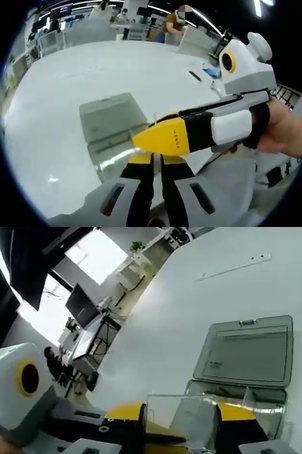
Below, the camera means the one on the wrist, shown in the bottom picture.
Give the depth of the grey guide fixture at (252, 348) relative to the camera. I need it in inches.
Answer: approx. 8.9 inches
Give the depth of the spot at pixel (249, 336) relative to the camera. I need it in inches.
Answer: approx. 9.5 inches
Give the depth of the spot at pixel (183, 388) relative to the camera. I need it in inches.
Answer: approx. 12.6 inches
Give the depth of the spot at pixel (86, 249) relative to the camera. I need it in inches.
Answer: approx. 163.1 inches
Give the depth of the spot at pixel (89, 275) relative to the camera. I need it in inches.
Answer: approx. 169.7 inches
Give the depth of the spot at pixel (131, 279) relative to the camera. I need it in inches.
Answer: approx. 179.3 inches
